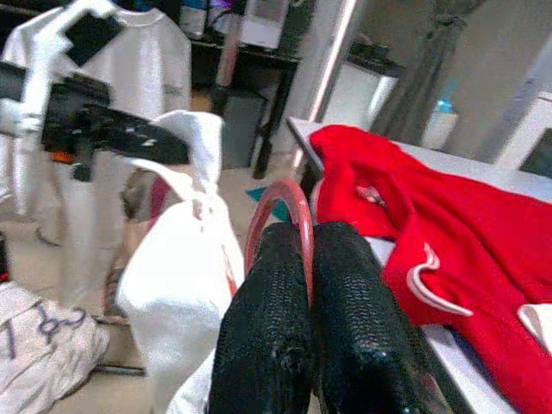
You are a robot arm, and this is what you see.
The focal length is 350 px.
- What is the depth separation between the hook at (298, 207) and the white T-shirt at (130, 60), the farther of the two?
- 20.8 inches
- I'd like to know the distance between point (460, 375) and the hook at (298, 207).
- 9.3 inches
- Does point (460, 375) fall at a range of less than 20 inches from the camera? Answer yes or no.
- yes
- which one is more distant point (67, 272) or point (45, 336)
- point (45, 336)
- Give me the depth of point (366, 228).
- 15.6 inches
